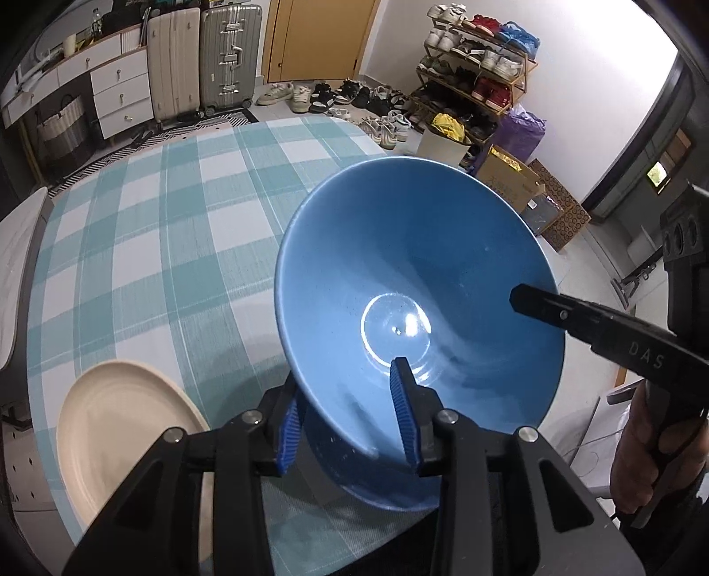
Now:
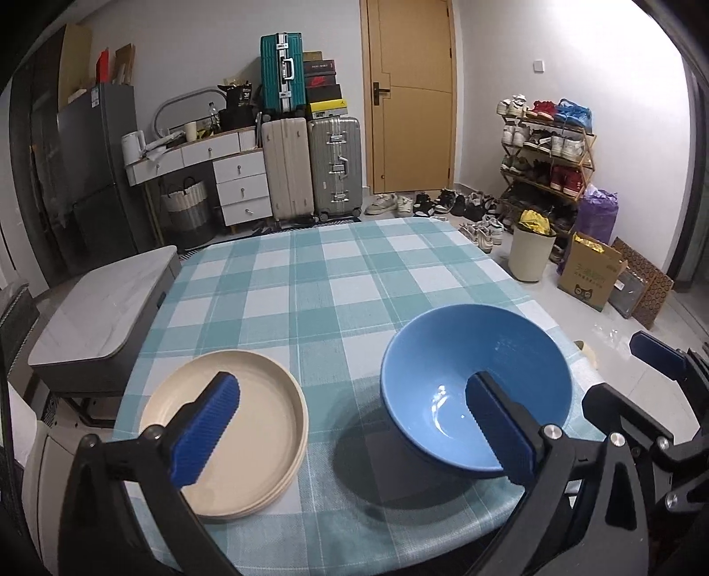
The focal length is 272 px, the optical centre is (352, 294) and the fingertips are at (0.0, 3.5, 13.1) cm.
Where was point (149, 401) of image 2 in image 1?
[57, 441]
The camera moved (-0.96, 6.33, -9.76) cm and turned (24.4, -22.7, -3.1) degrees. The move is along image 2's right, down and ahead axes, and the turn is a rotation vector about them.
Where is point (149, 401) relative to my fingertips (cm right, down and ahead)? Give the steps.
In image 1: (57, 441)
Lens distortion: too large to triangulate
Depth by eye ≈ 23.0 cm
Right of the camera ≈ -23.3 cm
Down from the camera ≈ 12.3 cm
From the fingertips = (right, down, depth) − fingertips = (-23.3, 12.3, 23.0) − (0.0, 3.5, 13.1) = (-23.3, 8.8, 9.9) cm
Would closing now pinch that exact spot? no
